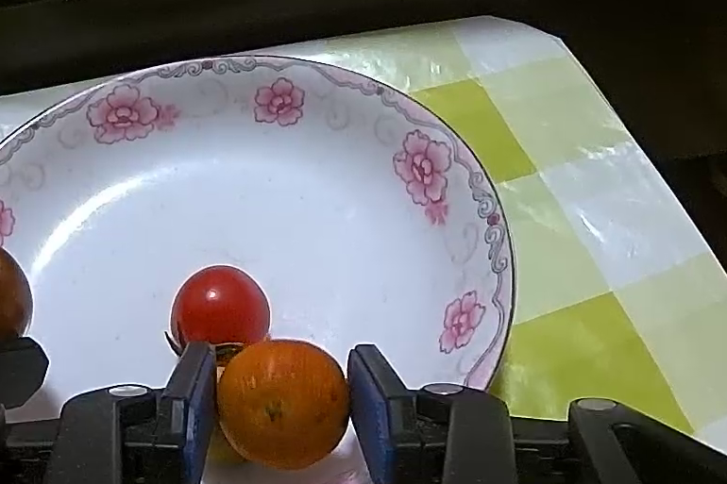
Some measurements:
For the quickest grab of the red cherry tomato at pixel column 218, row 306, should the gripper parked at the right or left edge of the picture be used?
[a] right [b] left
[b] left

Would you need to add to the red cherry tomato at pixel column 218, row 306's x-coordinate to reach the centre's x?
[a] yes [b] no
[a] yes

